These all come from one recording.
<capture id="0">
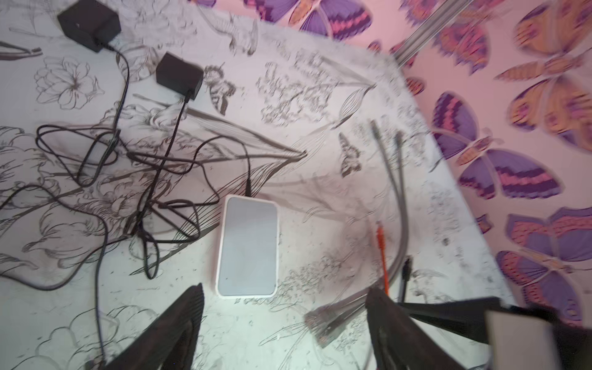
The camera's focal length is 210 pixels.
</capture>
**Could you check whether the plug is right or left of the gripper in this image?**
Left

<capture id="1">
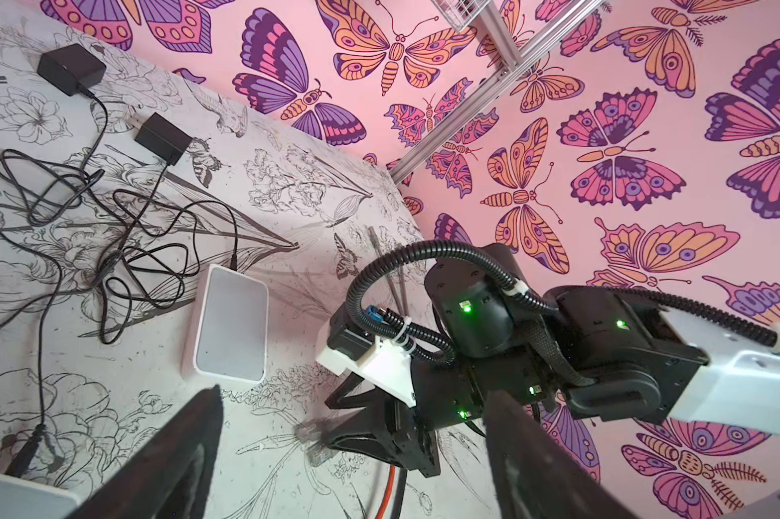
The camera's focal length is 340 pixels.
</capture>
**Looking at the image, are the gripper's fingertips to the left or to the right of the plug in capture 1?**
Right

